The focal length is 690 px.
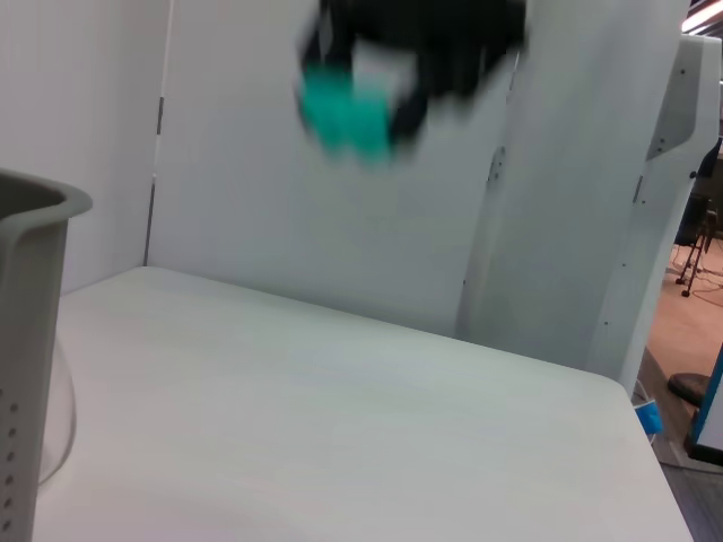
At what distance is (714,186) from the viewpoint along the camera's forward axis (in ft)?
17.751

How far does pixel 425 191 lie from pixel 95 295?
382mm

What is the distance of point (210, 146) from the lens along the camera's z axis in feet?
2.673

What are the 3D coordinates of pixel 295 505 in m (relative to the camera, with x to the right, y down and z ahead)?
(-0.036, 0.142, 0.426)

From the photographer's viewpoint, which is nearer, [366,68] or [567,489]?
[567,489]

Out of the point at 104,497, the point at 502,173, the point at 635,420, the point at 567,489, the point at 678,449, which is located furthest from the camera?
the point at 678,449

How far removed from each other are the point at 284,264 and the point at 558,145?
35.0 centimetres

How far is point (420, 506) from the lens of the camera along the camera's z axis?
450 millimetres

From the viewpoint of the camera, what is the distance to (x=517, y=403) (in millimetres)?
649

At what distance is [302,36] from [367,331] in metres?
0.339

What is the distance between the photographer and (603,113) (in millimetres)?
775

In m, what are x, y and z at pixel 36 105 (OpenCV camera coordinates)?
(-0.273, -0.147, 0.598)

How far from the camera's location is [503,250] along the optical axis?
0.819 m

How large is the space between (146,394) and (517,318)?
47.4 cm

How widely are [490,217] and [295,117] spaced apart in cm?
25.6

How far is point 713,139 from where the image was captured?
1.551 meters

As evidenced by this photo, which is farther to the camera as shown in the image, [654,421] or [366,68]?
[654,421]

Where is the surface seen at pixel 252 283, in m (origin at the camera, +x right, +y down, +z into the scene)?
(-0.126, 0.011, 0.853)

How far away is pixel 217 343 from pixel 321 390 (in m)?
0.122

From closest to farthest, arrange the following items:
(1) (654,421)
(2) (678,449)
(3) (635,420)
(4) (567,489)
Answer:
1. (4) (567,489)
2. (3) (635,420)
3. (1) (654,421)
4. (2) (678,449)

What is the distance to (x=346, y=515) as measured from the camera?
0.425 meters

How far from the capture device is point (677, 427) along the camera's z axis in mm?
2796

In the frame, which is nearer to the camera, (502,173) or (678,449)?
(502,173)
